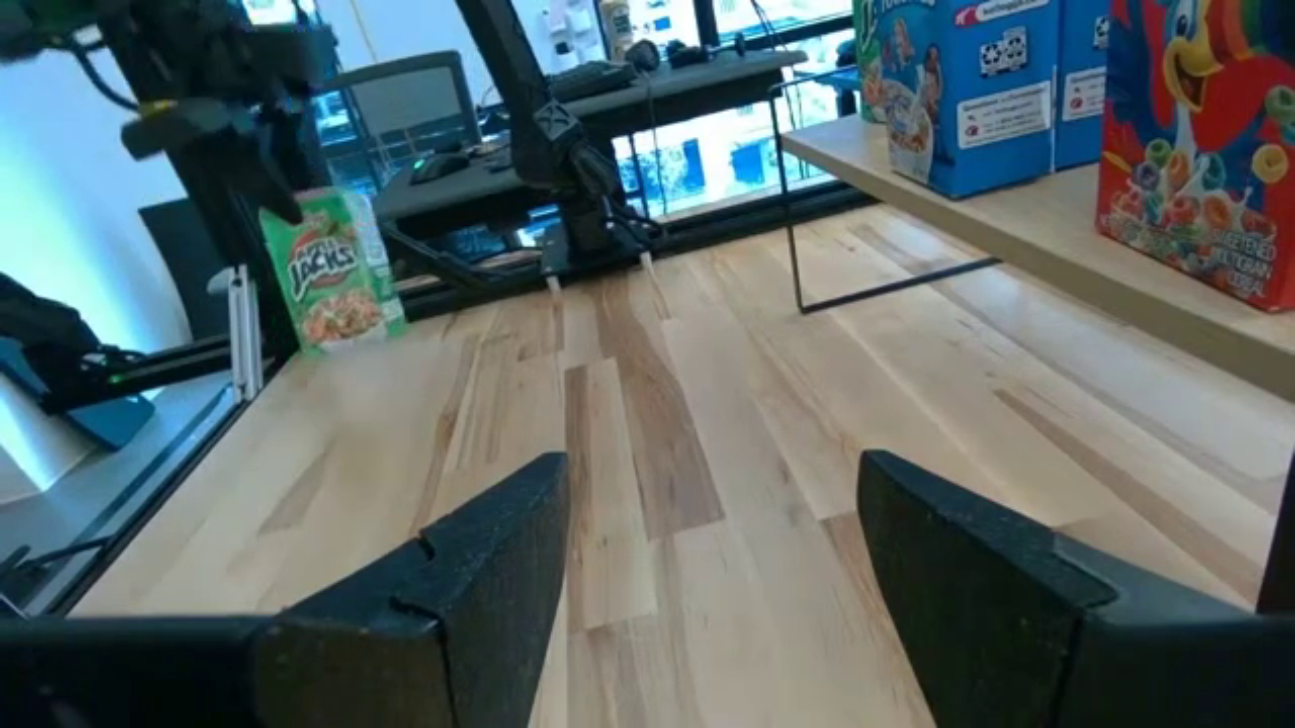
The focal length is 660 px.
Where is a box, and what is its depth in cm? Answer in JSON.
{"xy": [968, 53], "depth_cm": 24.6}
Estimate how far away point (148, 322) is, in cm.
322.4
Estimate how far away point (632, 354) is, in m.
0.552
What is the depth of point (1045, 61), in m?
0.248
